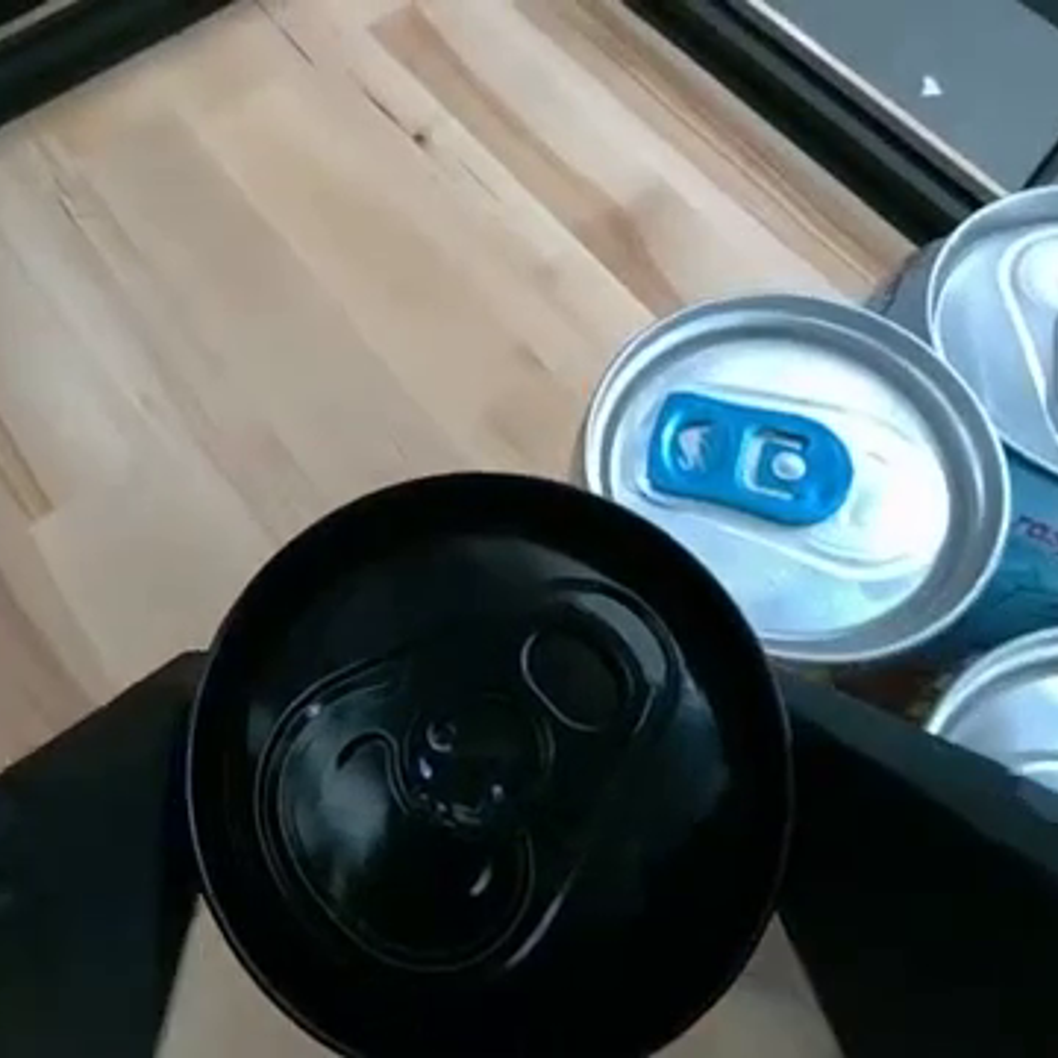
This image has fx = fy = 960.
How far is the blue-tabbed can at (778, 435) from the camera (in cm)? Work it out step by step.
Actual size ≈ 5.2 cm
Endpoints: (657, 324), (964, 606)
Size in the image = √((964 - 657)² + (606 - 324)²) = 417 px
Depth = focal length · actual size / size in the image = 960 · 5.2 / 417 = 12.0 cm
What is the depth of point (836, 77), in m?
0.361
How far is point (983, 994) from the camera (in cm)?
6.6
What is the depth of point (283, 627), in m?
0.092
